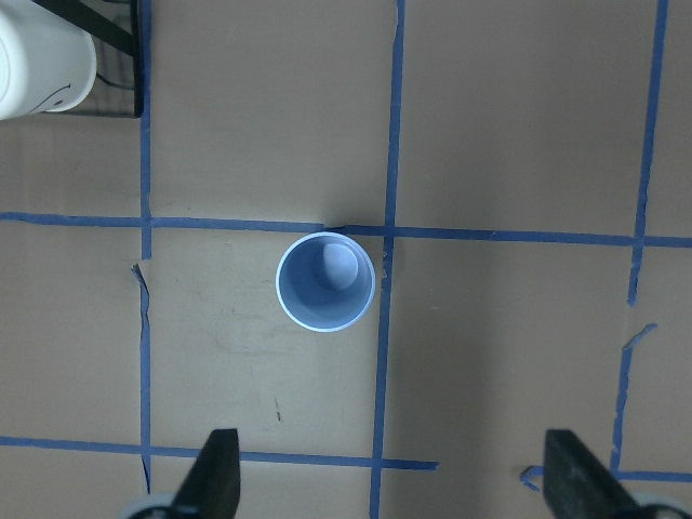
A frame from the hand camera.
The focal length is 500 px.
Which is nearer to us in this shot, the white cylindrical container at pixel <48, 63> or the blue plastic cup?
It looks like the white cylindrical container is nearer.
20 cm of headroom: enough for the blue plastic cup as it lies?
yes
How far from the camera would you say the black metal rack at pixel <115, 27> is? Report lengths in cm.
The depth is 43.3 cm.
